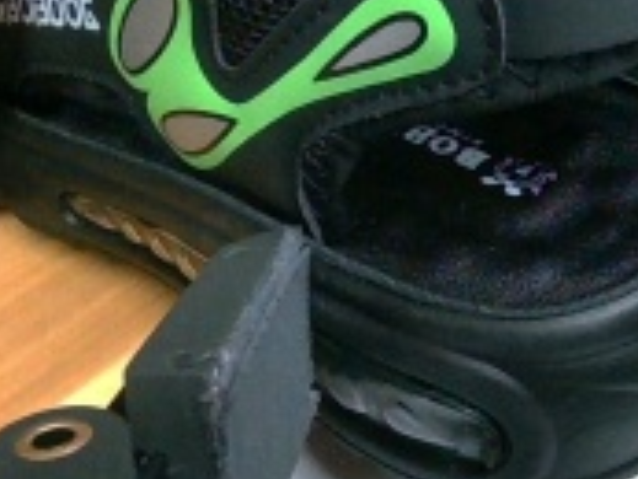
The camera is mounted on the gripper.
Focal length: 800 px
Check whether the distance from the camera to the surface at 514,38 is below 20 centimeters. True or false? true
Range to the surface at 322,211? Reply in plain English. It's roughly 10.4 centimeters from the lens.
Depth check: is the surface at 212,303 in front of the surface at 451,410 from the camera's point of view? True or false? true
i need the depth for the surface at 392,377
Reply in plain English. 9.5 centimeters or so.
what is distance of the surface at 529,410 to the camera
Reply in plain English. It's about 10.1 centimeters away.
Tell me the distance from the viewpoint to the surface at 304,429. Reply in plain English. 9.3 centimeters, roughly.
